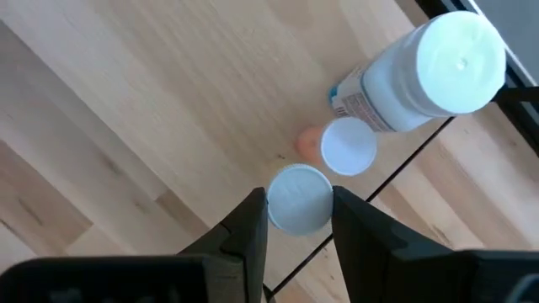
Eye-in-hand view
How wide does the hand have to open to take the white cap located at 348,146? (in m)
Approx. 0.026 meters

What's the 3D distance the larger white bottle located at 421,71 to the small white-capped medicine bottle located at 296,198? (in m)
Approx. 0.064 meters

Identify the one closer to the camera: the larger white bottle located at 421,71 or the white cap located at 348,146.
The larger white bottle

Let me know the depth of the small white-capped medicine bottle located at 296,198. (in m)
Approx. 0.099 meters

